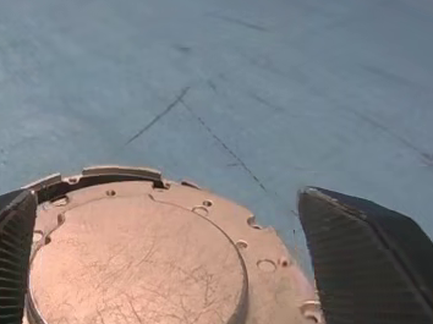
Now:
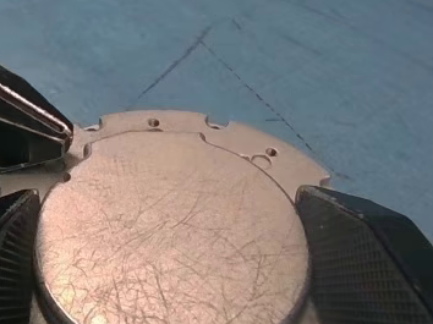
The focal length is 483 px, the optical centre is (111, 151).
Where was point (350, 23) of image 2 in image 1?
[310, 84]
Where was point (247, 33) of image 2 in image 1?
[220, 92]
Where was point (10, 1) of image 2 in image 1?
[22, 64]
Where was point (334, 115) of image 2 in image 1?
[287, 161]
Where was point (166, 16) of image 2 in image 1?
[153, 77]
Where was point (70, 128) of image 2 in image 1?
moved
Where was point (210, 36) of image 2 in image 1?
[189, 94]
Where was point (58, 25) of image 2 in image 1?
[61, 84]
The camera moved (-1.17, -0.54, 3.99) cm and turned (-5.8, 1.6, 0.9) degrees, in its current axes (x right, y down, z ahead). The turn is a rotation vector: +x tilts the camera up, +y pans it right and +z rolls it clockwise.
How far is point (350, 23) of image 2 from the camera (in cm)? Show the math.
Same point in image 1: (310, 84)
Lens distortion: small
Without the rotation = (310, 84) rotated by (5.8, -1.6, -0.9) degrees = (297, 31)
Shift in x = 297 - 350 = -53 px
Pixels from centre = 297 - 111 = 186 px
Depth = (focal length × move right - pixels from centre × move ahead) / shift = (483 × (-1.17) - 186 × 3.99) / (-53) = (-565.11 - 742.14) / (-53) = -1307.25 / (-53) = 24.7 cm
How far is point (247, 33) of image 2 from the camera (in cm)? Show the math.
Same point in image 1: (220, 92)
Lens distortion: small
Without the rotation = (220, 92) rotated by (5.8, -1.6, -0.9) degrees = (206, 40)
Shift in x = 206 - 247 = -41 px
Pixels from centre = 206 - 111 = 95 px
Depth = (focal length × move right - pixels from centre × move ahead) / shift = (483 × (-1.17) - 95 × 3.99) / (-41) = (-565.11 - 379.05) / (-41) = -944.16 / (-41) = 23.0 cm
